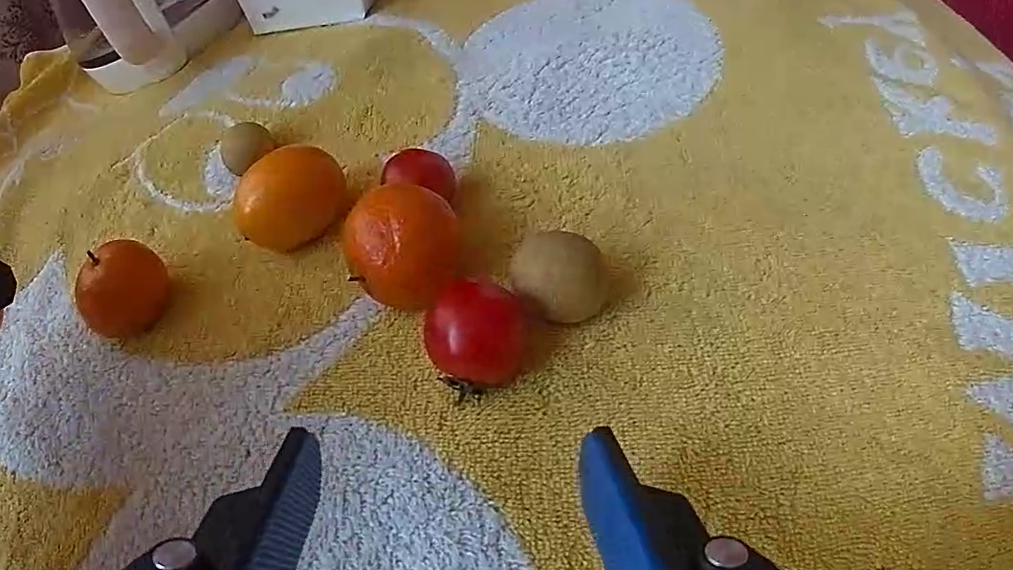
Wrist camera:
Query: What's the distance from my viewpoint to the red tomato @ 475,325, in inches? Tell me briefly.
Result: Roughly 6.1 inches.
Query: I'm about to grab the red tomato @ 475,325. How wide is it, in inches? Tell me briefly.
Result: That'd be about 1.1 inches.
